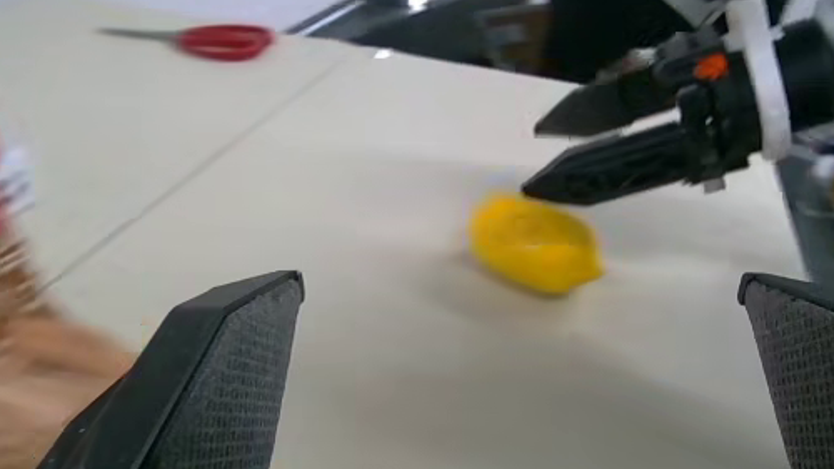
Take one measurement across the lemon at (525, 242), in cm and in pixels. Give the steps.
Actual span: about 7.4 cm
Edges: (470, 221), (602, 271)
Span in the image = sqrt((602 - 470)^2 + (271 - 221)^2) = 141 px
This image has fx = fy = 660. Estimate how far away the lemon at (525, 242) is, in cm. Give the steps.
Depth = focal length * actual span / span in the image = 660 * 7.4 / 141 = 34.6 cm
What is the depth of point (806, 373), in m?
0.083
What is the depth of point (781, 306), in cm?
8.8
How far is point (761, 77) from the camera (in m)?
0.275
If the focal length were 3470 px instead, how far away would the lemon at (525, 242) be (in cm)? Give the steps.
Depth = focal length * actual span / span in the image = 3470 * 7.4 / 141 = 182.1 cm
